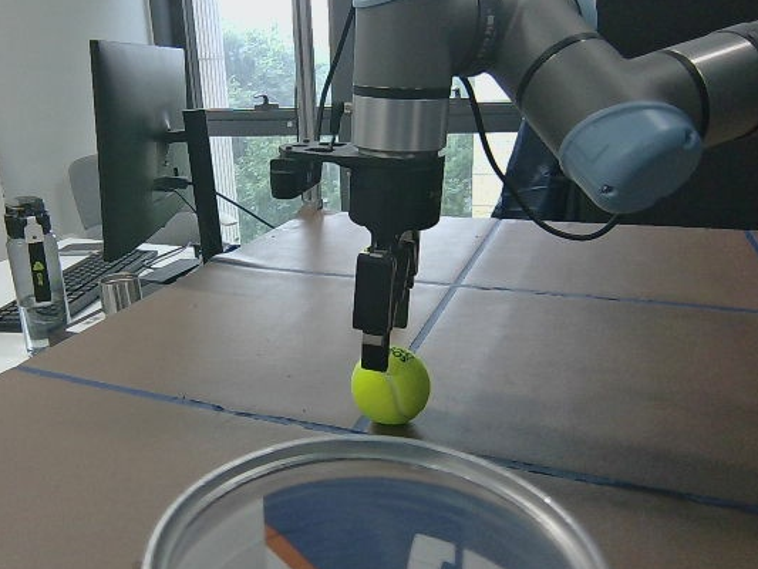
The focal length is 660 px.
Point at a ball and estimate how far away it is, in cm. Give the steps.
Position in the image: (390, 396)
Opposite edges: (357, 403), (427, 371)
Size in pixels = √((427 − 357)² + (403 − 371)²) = 77 px
True size ≈ 6.5 cm
Distance from the camera = focal length × true size ÷ size in pixels = 660 × 6.5 ÷ 77 = 55.7 cm
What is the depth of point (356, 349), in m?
0.73
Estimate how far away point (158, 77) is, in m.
1.16
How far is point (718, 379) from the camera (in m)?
0.62
